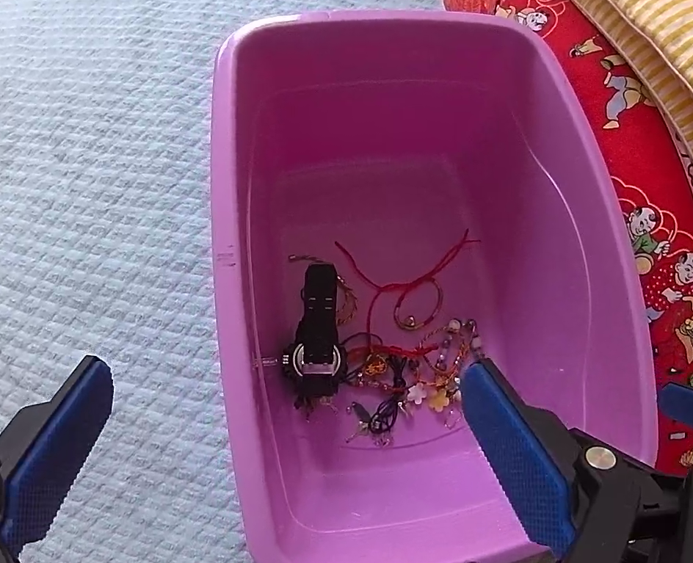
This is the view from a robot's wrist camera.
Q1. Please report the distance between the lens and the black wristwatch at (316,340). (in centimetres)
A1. Depth: 32.0 centimetres.

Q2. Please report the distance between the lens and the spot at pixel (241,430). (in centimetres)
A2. Depth: 20.6 centimetres.

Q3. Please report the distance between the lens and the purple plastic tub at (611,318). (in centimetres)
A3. Depth: 26.9 centimetres.

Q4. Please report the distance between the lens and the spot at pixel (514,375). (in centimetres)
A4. Depth: 39.6 centimetres.

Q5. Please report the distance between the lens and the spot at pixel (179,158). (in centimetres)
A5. Depth: 42.5 centimetres.

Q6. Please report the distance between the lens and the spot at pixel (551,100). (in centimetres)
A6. Depth: 29.4 centimetres.

